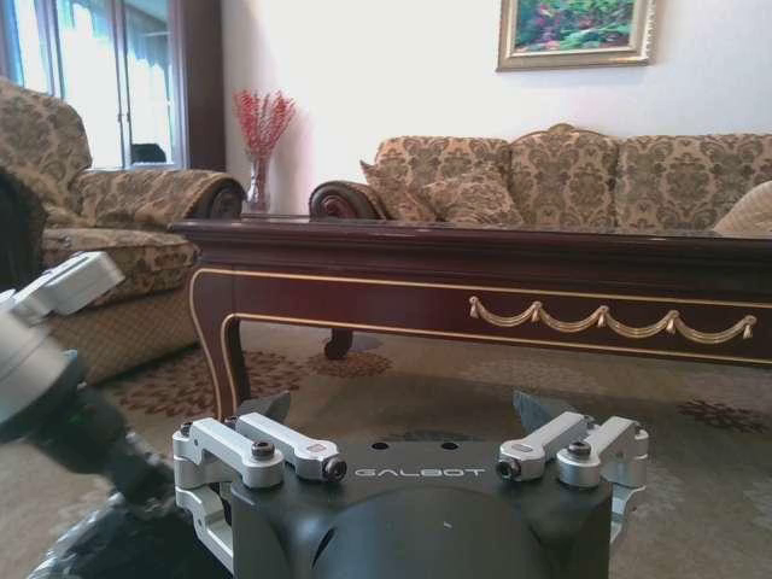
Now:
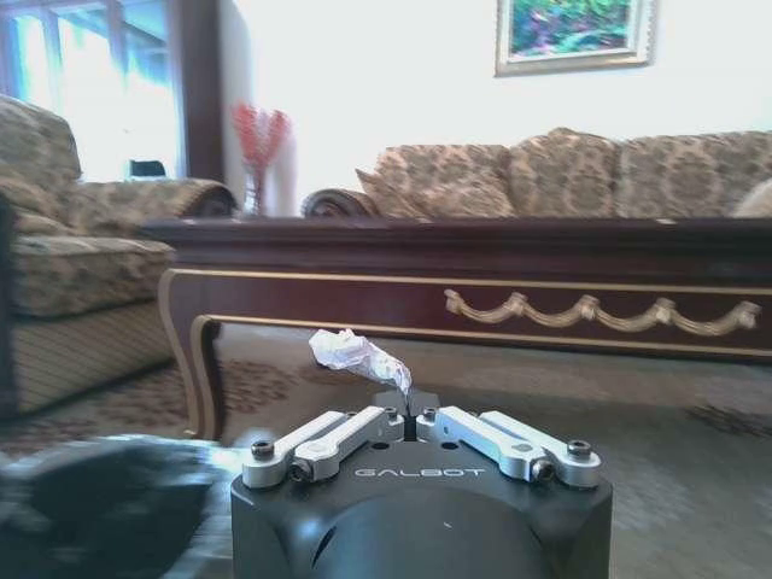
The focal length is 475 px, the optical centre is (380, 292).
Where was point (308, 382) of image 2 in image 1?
[319, 374]
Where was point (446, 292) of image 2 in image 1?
[470, 299]
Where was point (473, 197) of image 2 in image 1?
[475, 191]
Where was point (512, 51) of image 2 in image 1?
[515, 45]
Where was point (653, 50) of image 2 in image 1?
[654, 48]
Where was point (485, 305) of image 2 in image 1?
[503, 311]
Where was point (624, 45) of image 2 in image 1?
[626, 43]
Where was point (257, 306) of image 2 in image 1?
[283, 306]
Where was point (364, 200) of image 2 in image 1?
[369, 193]
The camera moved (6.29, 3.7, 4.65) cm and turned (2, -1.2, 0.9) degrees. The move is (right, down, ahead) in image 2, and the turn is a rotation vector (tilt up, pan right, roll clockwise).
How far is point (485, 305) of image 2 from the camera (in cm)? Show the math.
Match in image 1: (503, 311)
Lens distortion: small
With the camera's turn undone = (503, 311) rotated by (-2, 1.2, -0.9) degrees = (514, 326)
Disparity in x = 514 - 485 = 29 px
Pixels from centre = 514 - 380 = 134 px
Depth = (focal length * move right - pixels from centre * move ahead) / disparity = (475 * 6.29 - 134 * 4.65) / 29 = (2987.75 - 623.1) / 29 = 2364.65 / 29 = 81.5 cm
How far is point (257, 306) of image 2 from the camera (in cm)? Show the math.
Match in image 1: (283, 306)
Lens distortion: small
With the camera's turn undone = (283, 306) rotated by (-2, 1.2, -0.9) degrees = (294, 324)
Disparity in x = 294 - 257 = 37 px
Pixels from centre = 294 - 380 = -86 px
Depth = (focal length * move right - pixels from centre * move ahead) / disparity = (475 * 6.29 - (-86) * 4.65) / 37 = (2987.75 - (-399.9)) / 37 = 3387.65 / 37 = 91.6 cm
